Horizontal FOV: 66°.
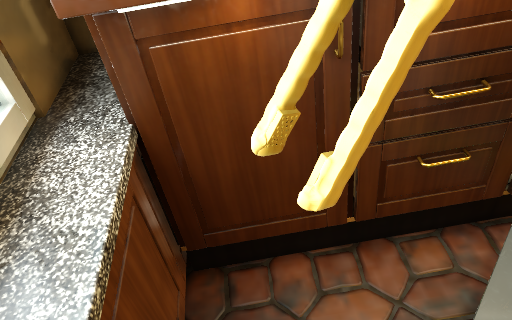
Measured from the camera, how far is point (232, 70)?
31.48 inches

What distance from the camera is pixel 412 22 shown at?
185 millimetres

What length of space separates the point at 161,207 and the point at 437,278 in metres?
0.836

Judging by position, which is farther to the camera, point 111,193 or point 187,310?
point 187,310

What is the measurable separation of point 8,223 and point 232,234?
57.9 centimetres

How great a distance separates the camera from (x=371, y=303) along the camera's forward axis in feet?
3.731

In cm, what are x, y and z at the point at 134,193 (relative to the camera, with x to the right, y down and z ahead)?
(-26.8, 7.4, 86.8)

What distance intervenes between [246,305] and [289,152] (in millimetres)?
525

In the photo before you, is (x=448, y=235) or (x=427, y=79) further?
(x=448, y=235)

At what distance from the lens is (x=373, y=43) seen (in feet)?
2.608

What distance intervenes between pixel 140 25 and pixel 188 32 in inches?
3.45

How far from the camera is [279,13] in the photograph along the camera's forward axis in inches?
28.95

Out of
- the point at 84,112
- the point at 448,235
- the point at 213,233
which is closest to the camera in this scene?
the point at 84,112

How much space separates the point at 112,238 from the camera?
2.137 feet

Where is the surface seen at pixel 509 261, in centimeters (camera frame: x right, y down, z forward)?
(65.3, 26.2, 101.3)

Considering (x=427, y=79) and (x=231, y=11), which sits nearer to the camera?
(x=231, y=11)

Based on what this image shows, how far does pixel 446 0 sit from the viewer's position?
178mm

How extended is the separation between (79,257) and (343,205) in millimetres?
713

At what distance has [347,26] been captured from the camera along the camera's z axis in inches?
30.16

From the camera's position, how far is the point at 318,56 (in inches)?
9.57

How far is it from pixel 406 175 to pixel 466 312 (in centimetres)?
41.9

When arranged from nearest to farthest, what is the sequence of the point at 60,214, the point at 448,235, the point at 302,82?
1. the point at 302,82
2. the point at 60,214
3. the point at 448,235

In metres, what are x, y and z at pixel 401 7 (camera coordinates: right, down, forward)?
(0.282, -0.295, 0.761)
